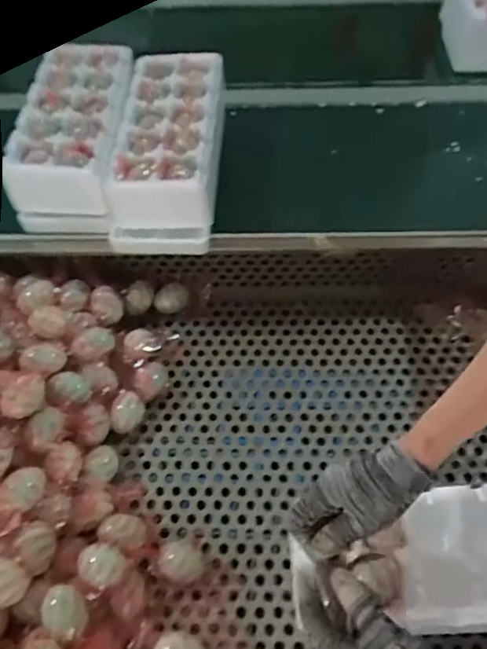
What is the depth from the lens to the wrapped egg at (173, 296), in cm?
82.1
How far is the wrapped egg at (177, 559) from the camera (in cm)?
61.6
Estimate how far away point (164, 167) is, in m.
0.691
